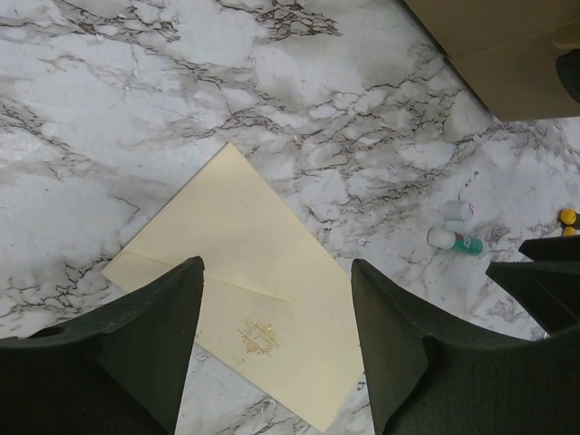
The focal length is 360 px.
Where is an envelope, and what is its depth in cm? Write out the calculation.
Position in the image: (276, 316)
Opposite edges: (211, 352), (318, 243)
Span in the image = sqrt((318 - 211)**2 + (352 - 243)**2) = 153 px
Physical span ~ 11.0 cm
Distance from the camera = focal length * physical span / span in the image = 360 * 11.0 / 153 = 25.9 cm
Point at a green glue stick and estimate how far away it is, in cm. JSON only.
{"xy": [444, 239], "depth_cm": 33.8}
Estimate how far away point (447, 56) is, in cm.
33.0
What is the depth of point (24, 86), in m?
0.17
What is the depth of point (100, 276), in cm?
20.1
